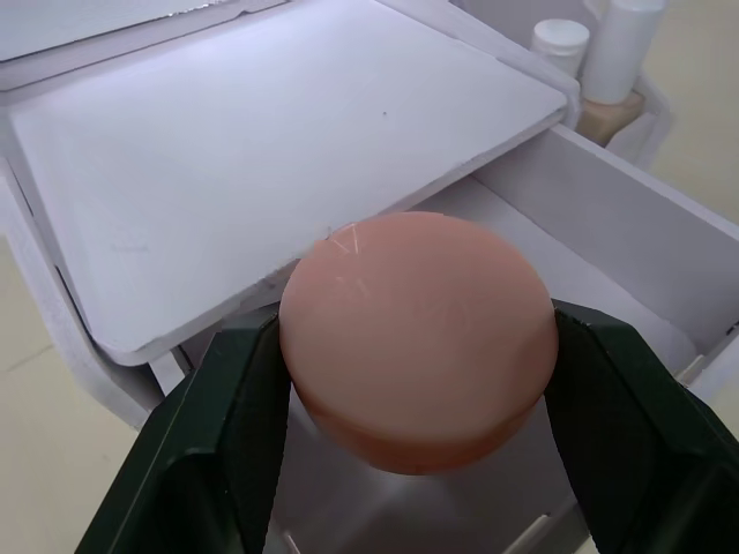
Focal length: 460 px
For this image, is the spot at pixel column 483, row 297 less than 50 mm away from the camera?
no

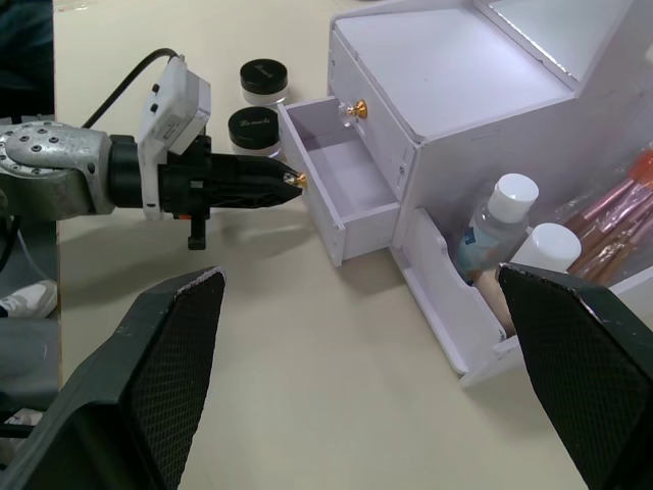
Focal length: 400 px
For this image, is the spot at pixel column 109, row 157 less than 400 mm away from the camera?
yes

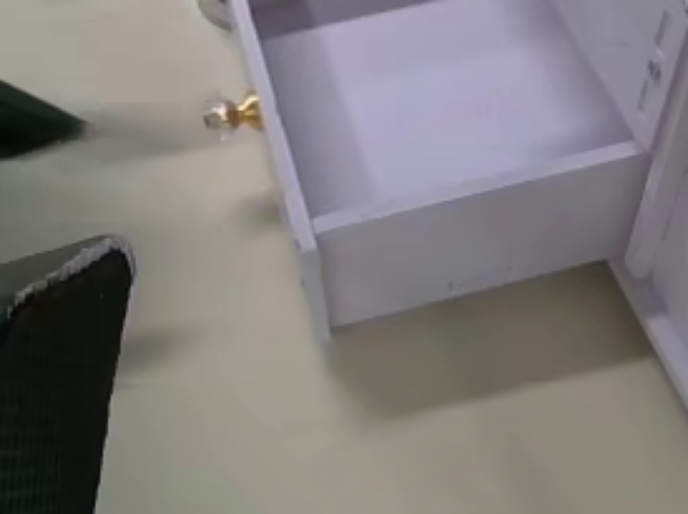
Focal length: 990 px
For this image, is the spot at pixel column 686, row 251 less than 100 mm away from the camera?
no

